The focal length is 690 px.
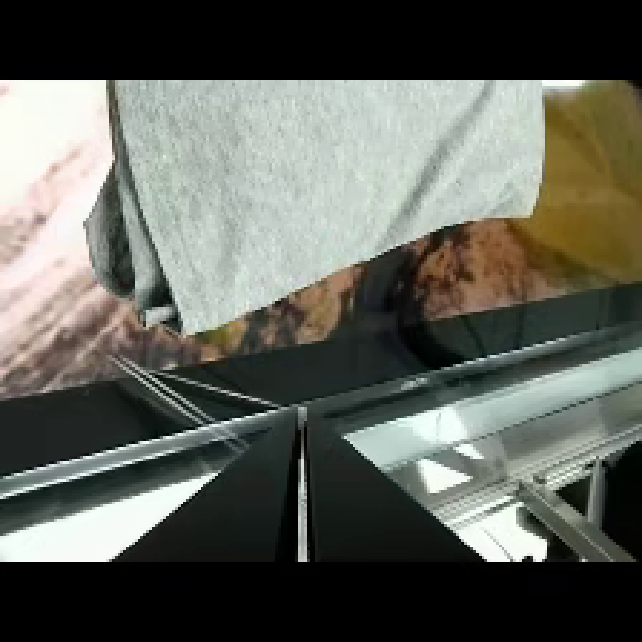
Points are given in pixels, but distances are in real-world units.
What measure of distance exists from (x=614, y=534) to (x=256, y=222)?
0.54 meters

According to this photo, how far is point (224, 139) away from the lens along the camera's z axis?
1.258 ft

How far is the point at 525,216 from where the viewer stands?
1.854ft

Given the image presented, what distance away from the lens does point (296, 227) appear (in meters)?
0.43

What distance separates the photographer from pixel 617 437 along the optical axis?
0.71 meters

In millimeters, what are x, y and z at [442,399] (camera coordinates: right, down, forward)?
(115, 54, 554)

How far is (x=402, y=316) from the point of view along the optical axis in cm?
51.5

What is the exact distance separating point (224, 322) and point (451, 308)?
21.2 cm

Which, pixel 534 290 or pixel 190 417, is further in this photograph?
pixel 534 290

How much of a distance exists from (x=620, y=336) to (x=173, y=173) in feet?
1.71

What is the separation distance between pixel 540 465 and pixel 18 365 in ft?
1.58

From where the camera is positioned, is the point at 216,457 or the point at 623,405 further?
the point at 623,405

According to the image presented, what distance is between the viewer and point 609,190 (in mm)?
636

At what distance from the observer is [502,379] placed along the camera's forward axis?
1.960ft

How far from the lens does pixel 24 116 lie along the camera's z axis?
327 millimetres

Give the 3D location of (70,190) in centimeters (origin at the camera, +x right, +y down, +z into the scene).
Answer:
(-11.5, -7.1, 34.6)

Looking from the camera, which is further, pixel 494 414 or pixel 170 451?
pixel 494 414

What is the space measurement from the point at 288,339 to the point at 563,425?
34.5cm

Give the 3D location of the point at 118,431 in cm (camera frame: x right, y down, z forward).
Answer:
(-10.5, 5.7, 39.9)

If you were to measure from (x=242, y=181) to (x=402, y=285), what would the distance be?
16.4 centimetres

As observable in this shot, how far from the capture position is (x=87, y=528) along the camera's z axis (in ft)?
1.29
